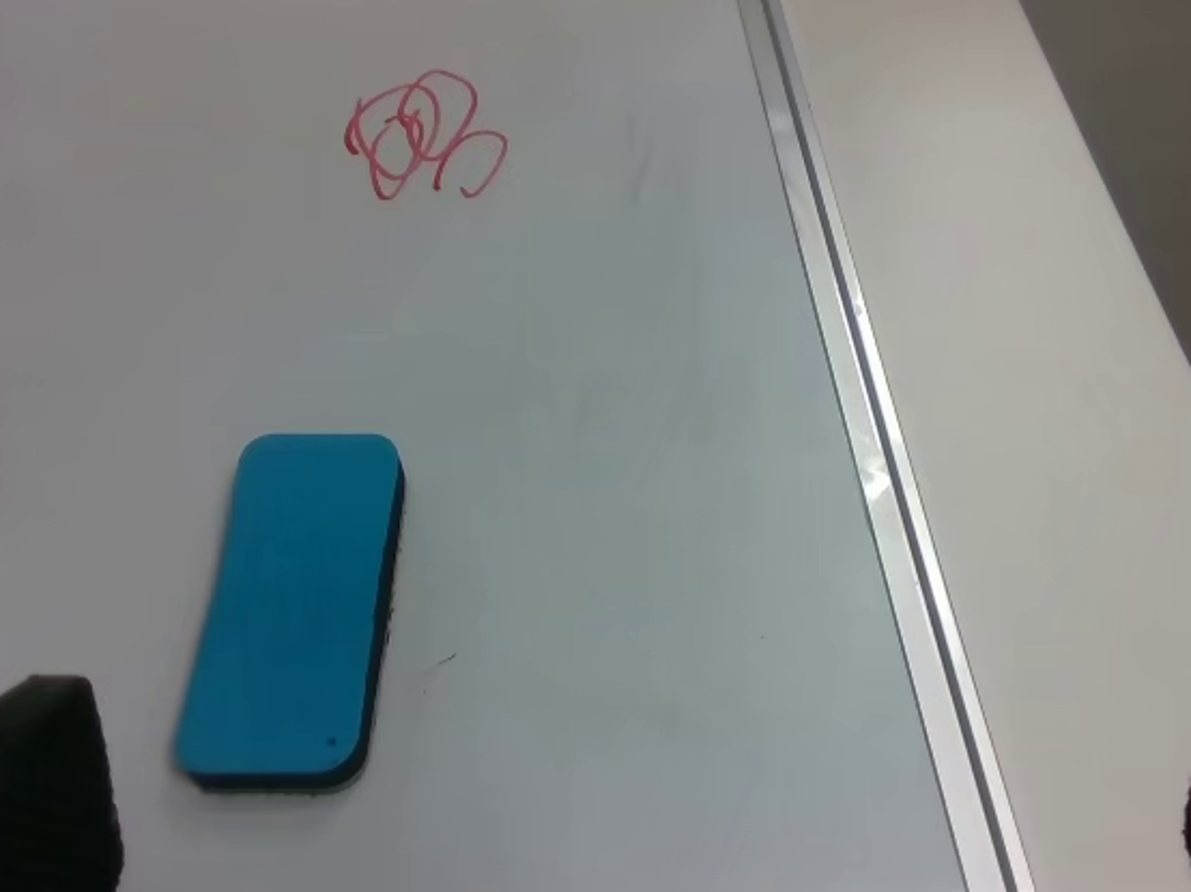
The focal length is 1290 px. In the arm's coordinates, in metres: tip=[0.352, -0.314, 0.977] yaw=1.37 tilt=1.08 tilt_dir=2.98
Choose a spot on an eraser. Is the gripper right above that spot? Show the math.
Eraser: at (291, 611)
Going straight down, the gripper lands: below the image
Error right in the image ≈ -0.120 m
Error up in the image ≈ 0.172 m
Image right, in the arm's axes = (cos(yaw), sin(yaw)) = (cos(1.37), sin(1.37)) = (0.199, 0.980)
Image up, in the arm's axes = (-sin(yaw), cos(yaw)) = (-0.980, 0.199)
Move = error right × image right + error up × image up = -0.120 × (0.199, 0.980) + 0.172 × (-0.980, 0.199) = (-0.192, -0.083) m
Target = tip + move = (0.352, -0.314) + (-0.192, -0.083) = (0.160, -0.397) m
Distance to move = √((-0.192)² + (-0.083)²) = 0.209 m
Lined up (within 0.02 m)? 0.209 ≥ 0.02, so no
